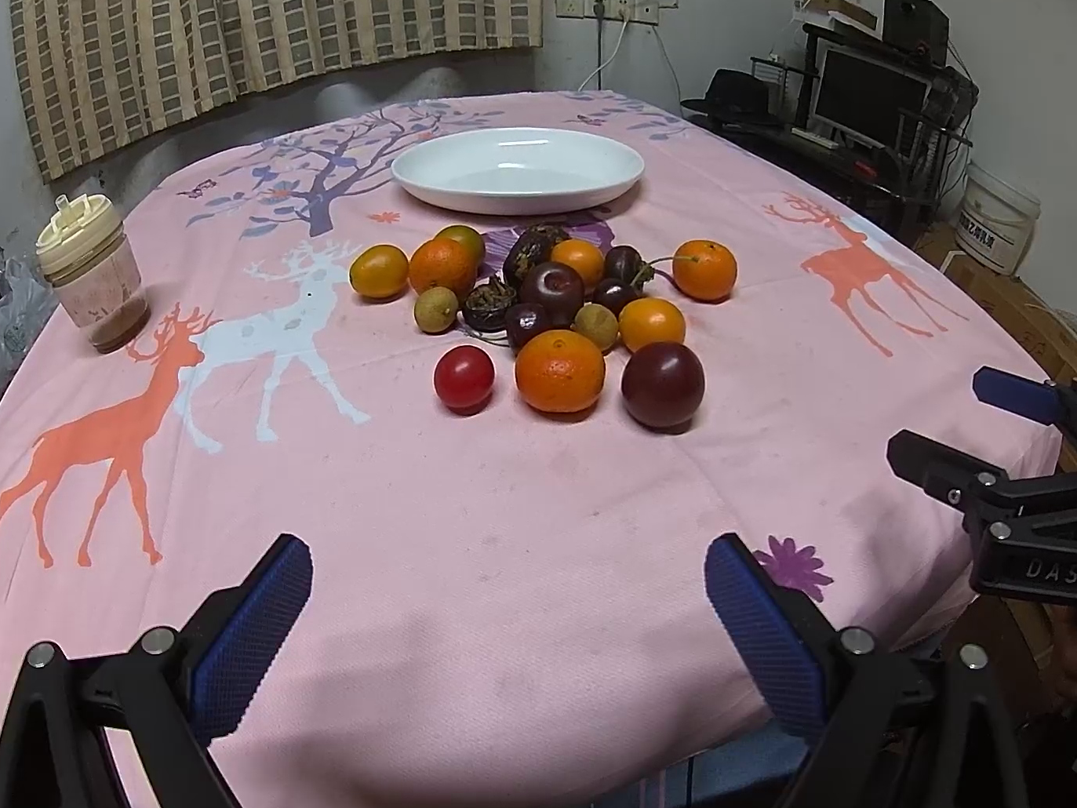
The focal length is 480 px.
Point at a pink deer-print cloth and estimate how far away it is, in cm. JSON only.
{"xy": [436, 518], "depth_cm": 19.5}
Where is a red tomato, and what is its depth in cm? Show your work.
Position in the image: (463, 378)
Edges: (433, 380), (495, 380)
Apparent span = 495 − 433 = 62 px
True span ≈ 3.0 cm
Depth = focal length × true span ÷ apparent span = 480 × 3.0 ÷ 62 = 23.2 cm
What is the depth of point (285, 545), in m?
0.098
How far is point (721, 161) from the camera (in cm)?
50.6
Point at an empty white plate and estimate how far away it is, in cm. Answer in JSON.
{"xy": [518, 170], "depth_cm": 49.0}
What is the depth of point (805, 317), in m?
0.286
